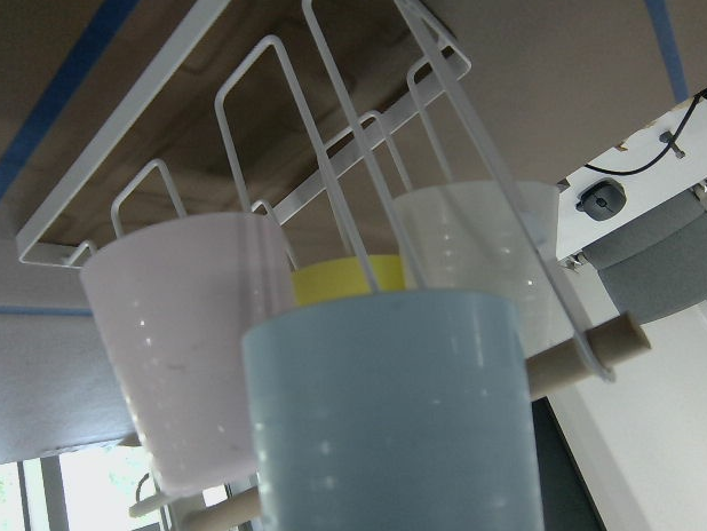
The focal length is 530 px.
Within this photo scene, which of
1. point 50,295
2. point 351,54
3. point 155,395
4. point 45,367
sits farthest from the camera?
point 45,367

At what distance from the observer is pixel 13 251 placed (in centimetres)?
29.4

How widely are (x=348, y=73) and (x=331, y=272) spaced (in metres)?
0.100

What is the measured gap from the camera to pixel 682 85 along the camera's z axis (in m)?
0.403

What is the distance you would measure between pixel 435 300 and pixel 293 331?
3.0 cm

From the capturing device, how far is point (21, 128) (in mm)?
224

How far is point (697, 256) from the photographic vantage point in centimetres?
183.1

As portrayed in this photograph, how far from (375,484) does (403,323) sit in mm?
31

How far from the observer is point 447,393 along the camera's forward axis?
0.341 ft

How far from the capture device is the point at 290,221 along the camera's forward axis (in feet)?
1.223

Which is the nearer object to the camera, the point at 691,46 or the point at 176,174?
the point at 176,174

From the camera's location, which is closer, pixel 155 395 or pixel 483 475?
pixel 483 475

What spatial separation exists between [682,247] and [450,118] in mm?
1886

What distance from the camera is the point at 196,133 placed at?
0.862 feet

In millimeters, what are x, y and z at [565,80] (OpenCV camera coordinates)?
(137, -119, 341)

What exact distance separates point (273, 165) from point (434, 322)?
224 millimetres

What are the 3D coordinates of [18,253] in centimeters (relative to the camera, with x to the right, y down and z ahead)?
(-17.8, -0.6, 28.1)

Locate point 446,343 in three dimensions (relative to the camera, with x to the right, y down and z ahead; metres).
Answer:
(0.019, 0.016, 0.106)

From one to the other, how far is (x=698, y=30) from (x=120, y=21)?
0.351m

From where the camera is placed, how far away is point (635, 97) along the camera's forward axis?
0.394 m

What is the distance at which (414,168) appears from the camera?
37.1 cm

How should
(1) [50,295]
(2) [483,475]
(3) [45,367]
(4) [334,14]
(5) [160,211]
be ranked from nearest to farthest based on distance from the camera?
(2) [483,475] → (4) [334,14] → (5) [160,211] → (1) [50,295] → (3) [45,367]
